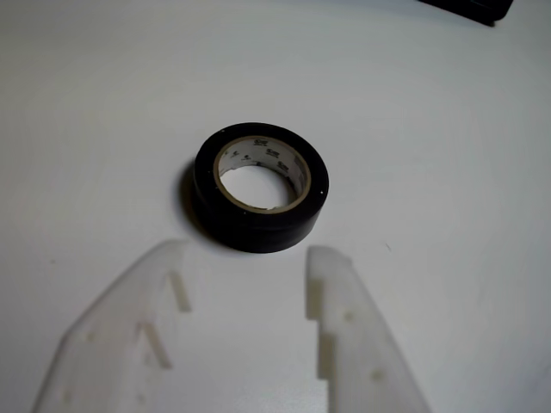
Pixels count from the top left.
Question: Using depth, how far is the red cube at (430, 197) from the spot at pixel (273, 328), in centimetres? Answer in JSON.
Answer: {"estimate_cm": null}

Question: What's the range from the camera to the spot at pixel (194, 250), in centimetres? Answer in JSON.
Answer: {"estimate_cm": 24.2}

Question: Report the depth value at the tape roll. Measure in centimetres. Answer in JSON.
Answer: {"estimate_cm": 21.4}

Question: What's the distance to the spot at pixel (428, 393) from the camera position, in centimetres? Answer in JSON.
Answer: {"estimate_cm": 21.5}

